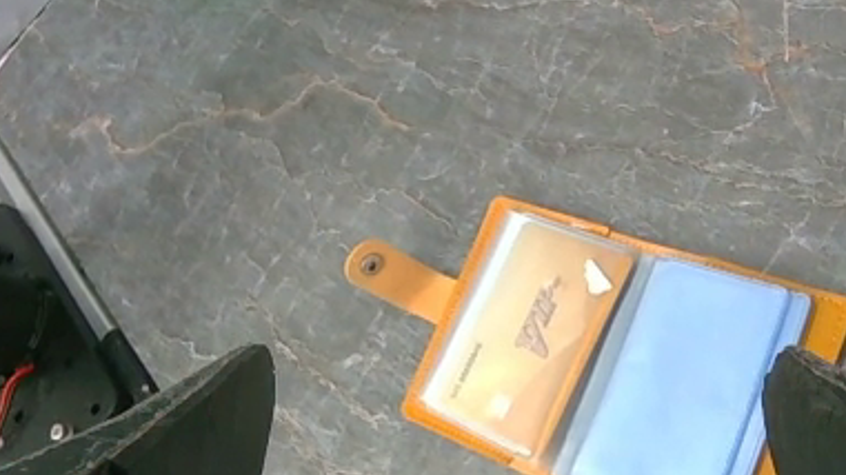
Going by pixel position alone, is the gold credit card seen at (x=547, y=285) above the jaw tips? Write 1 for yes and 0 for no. 1
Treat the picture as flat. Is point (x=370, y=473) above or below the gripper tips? Below
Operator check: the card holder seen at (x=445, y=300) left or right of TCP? Left
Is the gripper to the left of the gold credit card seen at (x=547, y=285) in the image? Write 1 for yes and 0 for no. 1
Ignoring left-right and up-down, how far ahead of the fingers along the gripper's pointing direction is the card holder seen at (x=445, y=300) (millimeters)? 150 millimeters
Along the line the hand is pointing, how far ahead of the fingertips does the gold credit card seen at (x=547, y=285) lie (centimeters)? 13.9 centimeters
